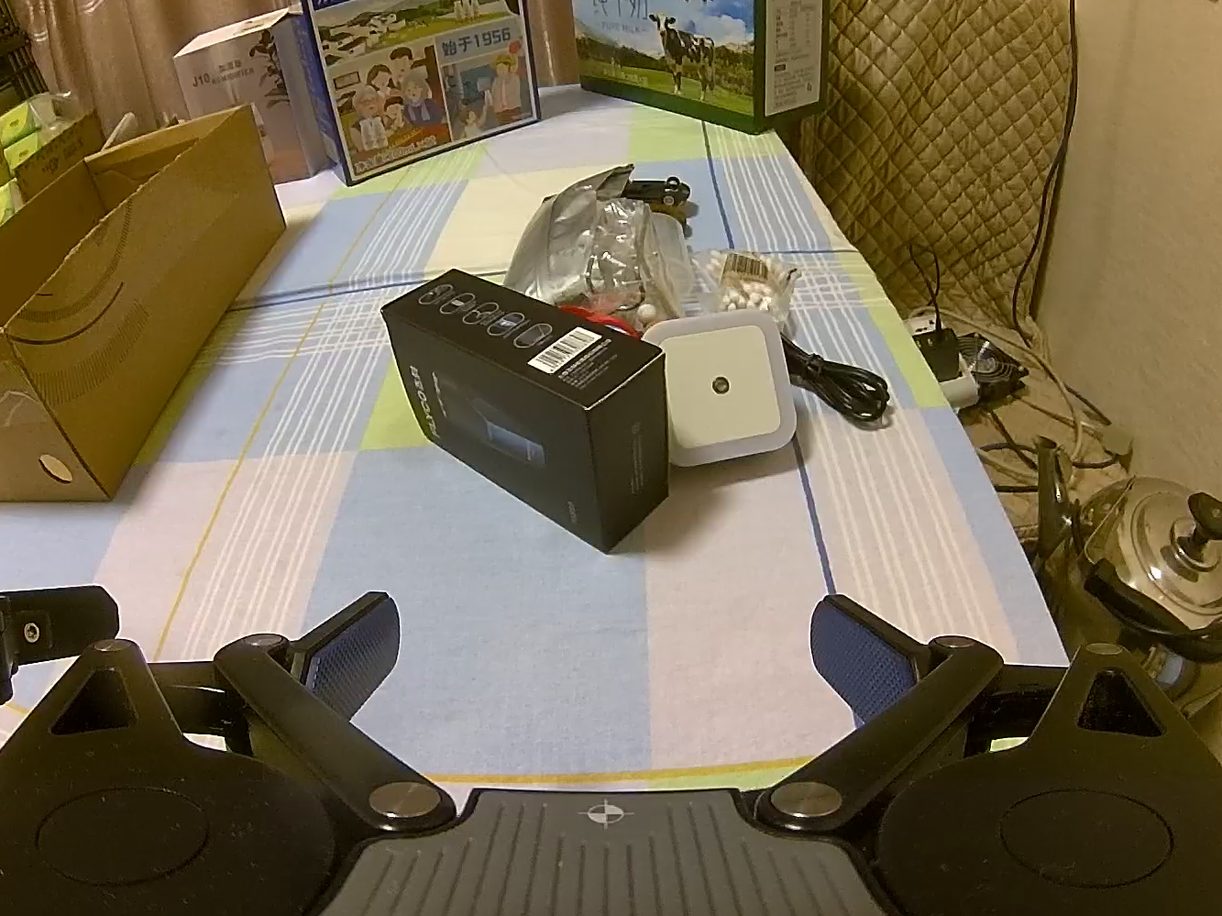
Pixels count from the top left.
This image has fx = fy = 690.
The length of the black box seen at (547, 402) is what, in m? Just the number.

0.145

Please compare the cardboard box seen at (33, 372) and the steel kettle and say which is nearer to the camera.

cardboard box

